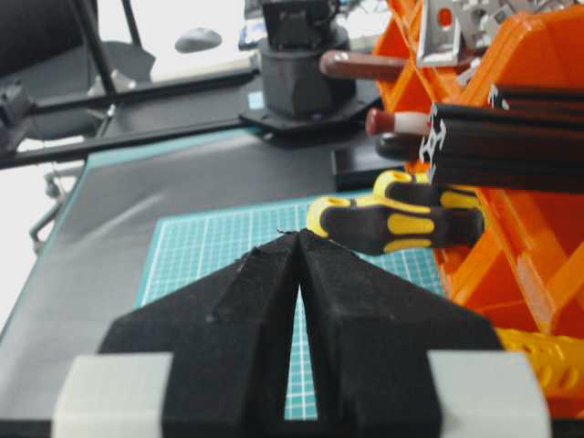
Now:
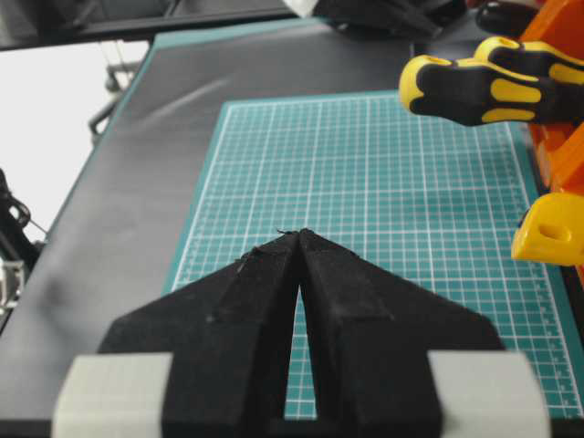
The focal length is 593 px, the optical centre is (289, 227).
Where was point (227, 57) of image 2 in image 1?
[160, 173]
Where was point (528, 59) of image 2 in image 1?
[421, 190]
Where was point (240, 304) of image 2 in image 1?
on the gripper
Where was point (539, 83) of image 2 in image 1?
[431, 214]
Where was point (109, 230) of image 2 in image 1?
[46, 362]
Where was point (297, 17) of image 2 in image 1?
[226, 129]
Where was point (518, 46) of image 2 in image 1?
[411, 178]
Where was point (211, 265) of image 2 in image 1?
hidden
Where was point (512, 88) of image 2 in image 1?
[407, 222]
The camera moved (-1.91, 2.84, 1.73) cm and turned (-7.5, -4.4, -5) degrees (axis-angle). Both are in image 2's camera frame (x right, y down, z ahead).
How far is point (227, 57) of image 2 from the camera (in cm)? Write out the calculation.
Match in image 1: (160, 173)
Lens distortion: small
Corrected for the turn = (160, 173) rotated by (7.5, 4.4, 5) degrees = (213, 85)
Shift in y = 85 - 57 = 28 px
Pixels from centre = 85 - 227 = -142 px
Depth = (focal length * move down - pixels from centre * move ahead) / shift = (593 * 2.84 - (-142) * 1.73) / 28 = (1684.12 - (-245.66)) / 28 = 1929.78 / 28 = 68.9 cm
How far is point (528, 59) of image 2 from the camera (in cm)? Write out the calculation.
Match in image 1: (421, 190)
Lens distortion: small
Corrected for the turn = (421, 190) rotated by (7.5, 4.4, 5) degrees = (479, 124)
Shift in y = 124 - 59 = 65 px
Pixels from centre = 124 - 227 = -103 px
Depth = (focal length * move down - pixels from centre * move ahead) / shift = (593 * 2.84 - (-103) * 1.73) / 65 = (1684.12 - (-178.19)) / 65 = 1862.31 / 65 = 28.7 cm
